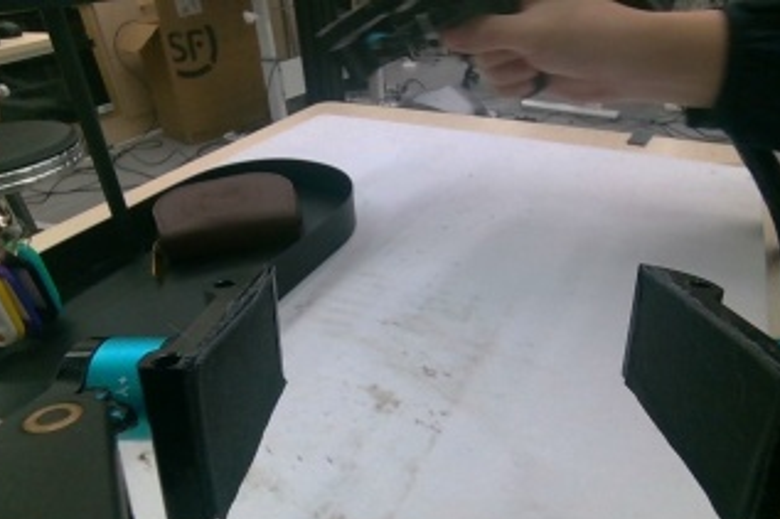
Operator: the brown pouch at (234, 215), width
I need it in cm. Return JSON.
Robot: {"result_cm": 10.1}
